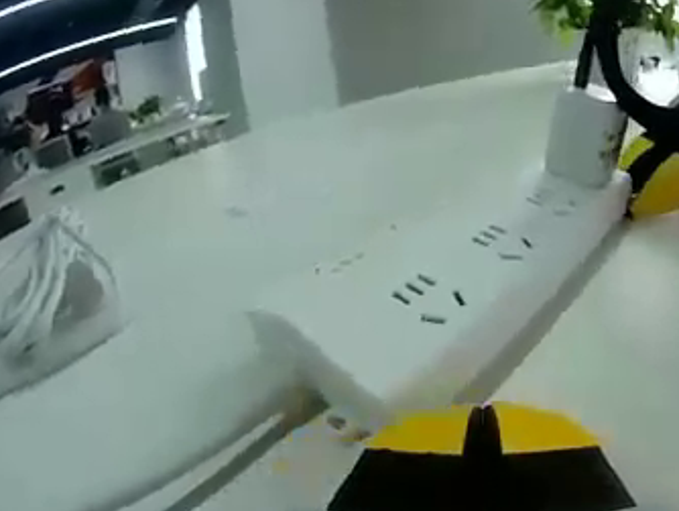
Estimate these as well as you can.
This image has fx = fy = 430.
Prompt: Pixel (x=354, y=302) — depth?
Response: The camera is 14.3 centimeters from pixel (x=354, y=302).

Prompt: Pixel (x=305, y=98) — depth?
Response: The camera is 302.3 centimeters from pixel (x=305, y=98).

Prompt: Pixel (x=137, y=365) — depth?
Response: The camera is 21.1 centimeters from pixel (x=137, y=365).

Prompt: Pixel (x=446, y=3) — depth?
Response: The camera is 278.2 centimeters from pixel (x=446, y=3).

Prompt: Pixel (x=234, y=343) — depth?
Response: The camera is 21.1 centimeters from pixel (x=234, y=343).

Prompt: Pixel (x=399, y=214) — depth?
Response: The camera is 31.3 centimeters from pixel (x=399, y=214).

